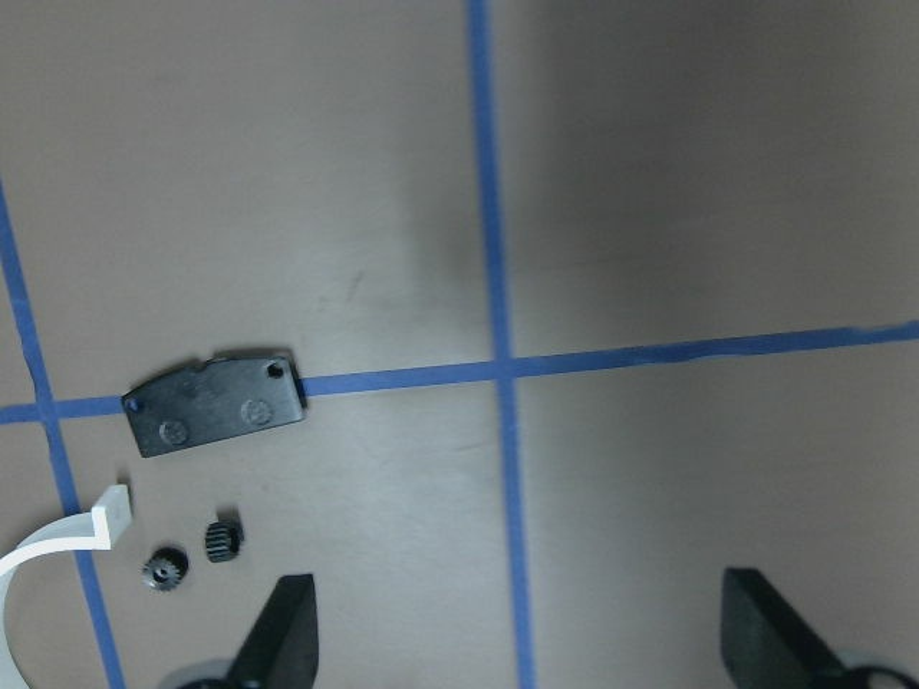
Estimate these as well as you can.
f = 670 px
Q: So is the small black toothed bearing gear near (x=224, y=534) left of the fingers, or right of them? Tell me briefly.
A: Left, no doubt.
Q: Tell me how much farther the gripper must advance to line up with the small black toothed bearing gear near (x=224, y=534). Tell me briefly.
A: It's 18.2 cm.
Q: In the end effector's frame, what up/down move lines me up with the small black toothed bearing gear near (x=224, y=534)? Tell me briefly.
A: It's 6.2 cm down.
